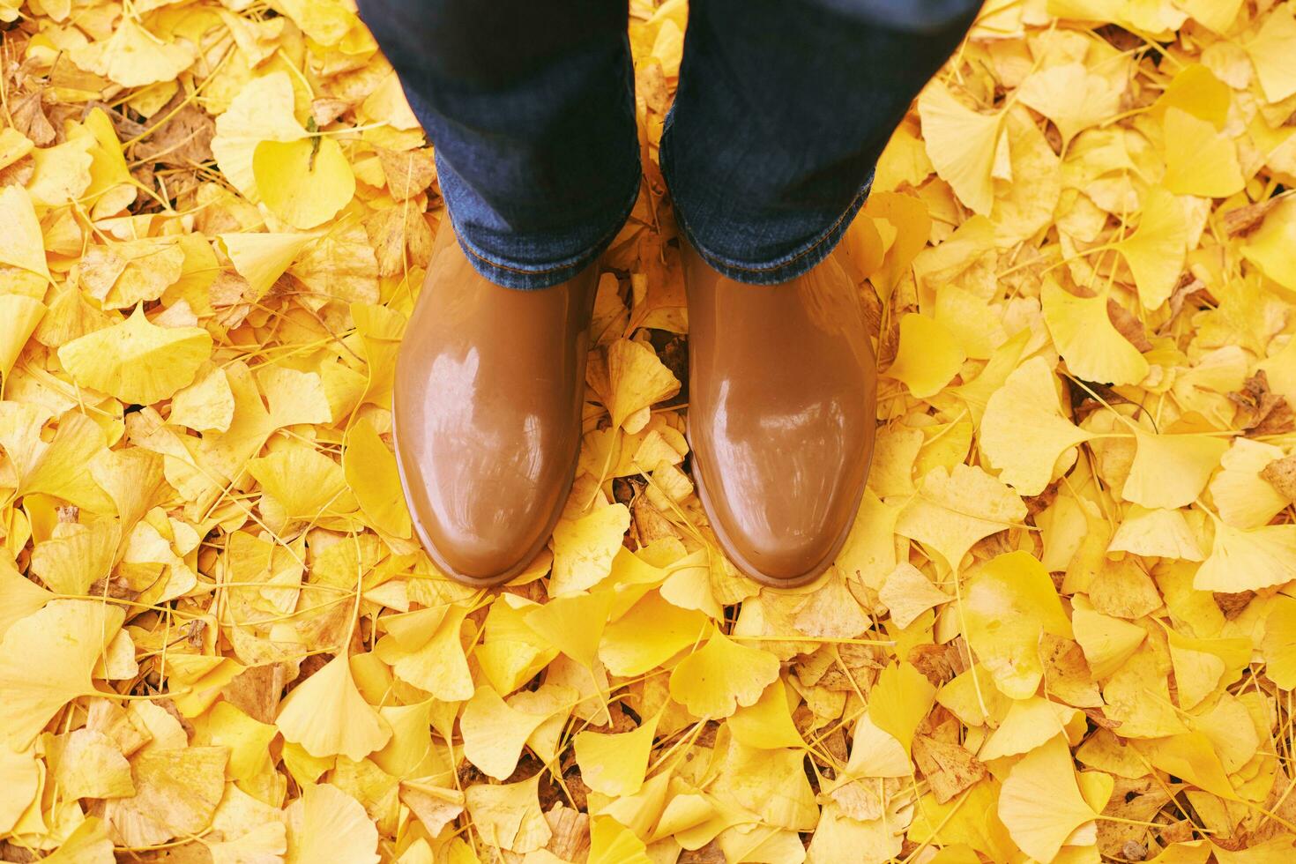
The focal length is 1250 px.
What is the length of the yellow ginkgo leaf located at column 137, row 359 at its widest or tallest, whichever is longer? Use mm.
79 millimetres
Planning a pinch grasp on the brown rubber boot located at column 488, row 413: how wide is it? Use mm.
95 millimetres
